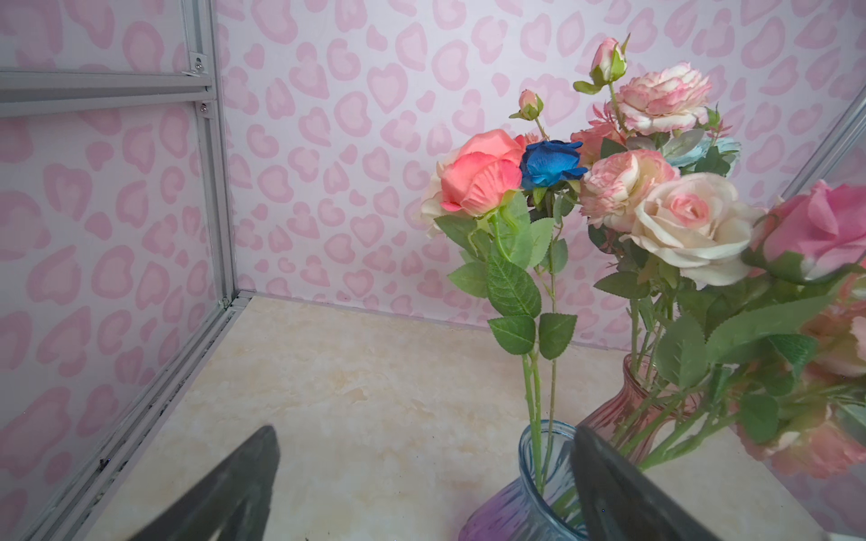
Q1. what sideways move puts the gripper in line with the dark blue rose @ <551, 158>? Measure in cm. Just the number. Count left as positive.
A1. -11.2

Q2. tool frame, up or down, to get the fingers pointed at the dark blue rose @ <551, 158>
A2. up

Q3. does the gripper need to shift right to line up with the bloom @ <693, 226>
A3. yes

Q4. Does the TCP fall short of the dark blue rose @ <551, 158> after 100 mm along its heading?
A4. yes

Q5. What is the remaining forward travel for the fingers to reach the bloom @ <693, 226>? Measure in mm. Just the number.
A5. 145

